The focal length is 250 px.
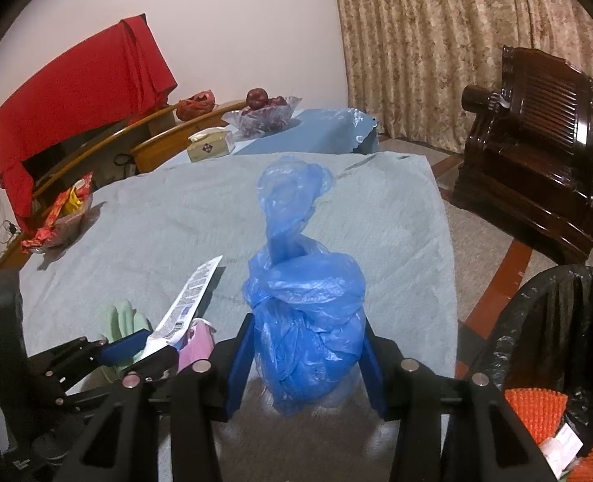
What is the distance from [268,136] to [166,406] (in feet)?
2.383

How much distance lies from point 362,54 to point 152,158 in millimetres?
2013

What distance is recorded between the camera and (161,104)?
1.080m

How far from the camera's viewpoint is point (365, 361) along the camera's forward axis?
0.088 m

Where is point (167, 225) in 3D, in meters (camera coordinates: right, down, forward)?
(-0.212, -0.027, 0.370)

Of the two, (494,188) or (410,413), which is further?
(494,188)

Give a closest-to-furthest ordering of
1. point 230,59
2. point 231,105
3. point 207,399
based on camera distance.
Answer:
point 207,399 → point 231,105 → point 230,59

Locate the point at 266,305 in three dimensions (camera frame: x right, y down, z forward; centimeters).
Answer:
(-1.4, 2.9, 10.9)

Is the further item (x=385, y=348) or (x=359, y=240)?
(x=359, y=240)

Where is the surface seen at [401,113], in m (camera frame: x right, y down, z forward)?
(0.914, -1.142, 1.852)

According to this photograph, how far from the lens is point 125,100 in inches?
37.17

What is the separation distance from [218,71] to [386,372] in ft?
6.464

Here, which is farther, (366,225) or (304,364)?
(366,225)

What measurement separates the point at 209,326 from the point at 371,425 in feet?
0.479

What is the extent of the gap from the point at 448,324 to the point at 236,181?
403 millimetres

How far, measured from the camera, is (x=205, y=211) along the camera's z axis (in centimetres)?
37.3

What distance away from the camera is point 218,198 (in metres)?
0.401

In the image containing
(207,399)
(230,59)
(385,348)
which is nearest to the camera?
(207,399)

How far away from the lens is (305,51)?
1724 millimetres

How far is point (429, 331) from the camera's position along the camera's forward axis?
0.140 m

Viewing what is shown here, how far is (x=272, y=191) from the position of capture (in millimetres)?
123

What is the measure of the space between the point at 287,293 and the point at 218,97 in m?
1.894

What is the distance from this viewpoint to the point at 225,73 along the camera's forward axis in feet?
4.834
